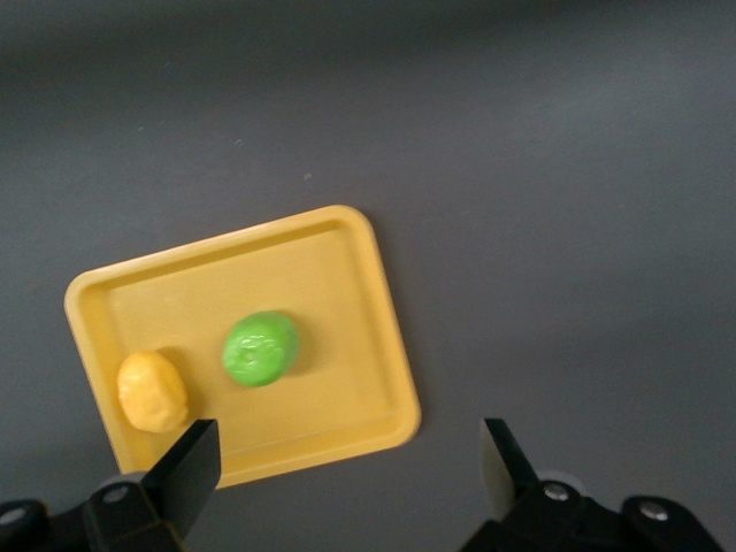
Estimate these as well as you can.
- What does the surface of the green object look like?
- It looks smooth and shiny, with bright glints of reflected light.
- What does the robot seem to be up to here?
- It seems to be picking up or placing small items on a tray.
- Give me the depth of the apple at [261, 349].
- It's 0.415 m away.
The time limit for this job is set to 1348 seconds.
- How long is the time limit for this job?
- 1348 seconds
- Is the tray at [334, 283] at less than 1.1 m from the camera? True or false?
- True.
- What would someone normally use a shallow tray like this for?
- Holding or carrying things
